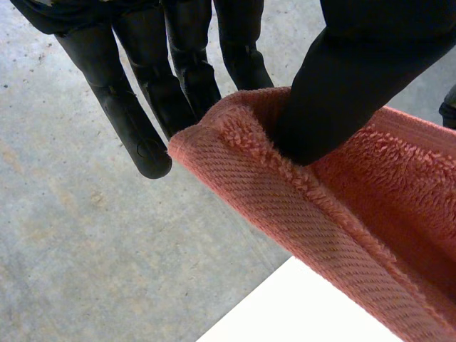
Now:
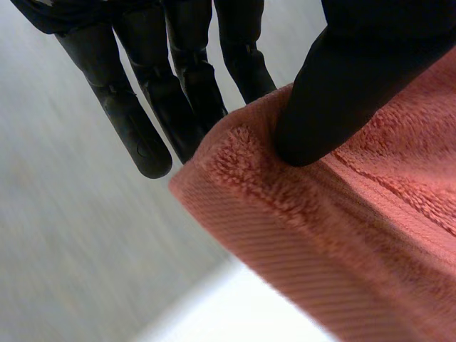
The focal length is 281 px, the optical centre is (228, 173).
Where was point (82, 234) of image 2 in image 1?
[144, 247]
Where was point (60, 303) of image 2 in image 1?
[129, 303]
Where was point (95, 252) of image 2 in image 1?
[154, 261]
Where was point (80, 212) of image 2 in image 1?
[142, 228]
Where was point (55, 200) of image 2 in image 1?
[122, 219]
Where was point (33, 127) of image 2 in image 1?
[103, 160]
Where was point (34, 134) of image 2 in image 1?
[104, 165]
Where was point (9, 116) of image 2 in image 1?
[86, 152]
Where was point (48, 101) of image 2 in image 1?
[113, 137]
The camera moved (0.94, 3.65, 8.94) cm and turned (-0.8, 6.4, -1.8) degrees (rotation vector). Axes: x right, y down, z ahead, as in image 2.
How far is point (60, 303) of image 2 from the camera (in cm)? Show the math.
In image 1: (129, 303)
Lens distortion: small
Without the rotation = (129, 303) rotated by (0.8, -6.4, 1.8) degrees = (89, 301)
Disparity in x = 89 − 60 = 29 px
Pixels from centre = 89 − 228 = -139 px
Depth = (focal length × move right − pixels from centre × move ahead) ÷ disparity = (281 × 0.94 − (-139) × 8.94) ÷ 29 = (264.14 − (-1242.66)) ÷ 29 = 1506.8 ÷ 29 = 52.0 cm
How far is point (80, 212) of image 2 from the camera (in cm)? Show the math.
In image 1: (142, 228)
Lens distortion: small
Without the rotation = (142, 228) rotated by (0.8, -6.4, 1.8) degrees = (105, 223)
Disparity in x = 105 − 80 = 25 px
Pixels from centre = 105 − 228 = -123 px
Depth = (focal length × move right − pixels from centre × move ahead) ÷ disparity = (281 × 0.94 − (-123) × 8.94) ÷ 25 = (264.14 − (-1099.62)) ÷ 25 = 1363.76 ÷ 25 = 54.6 cm
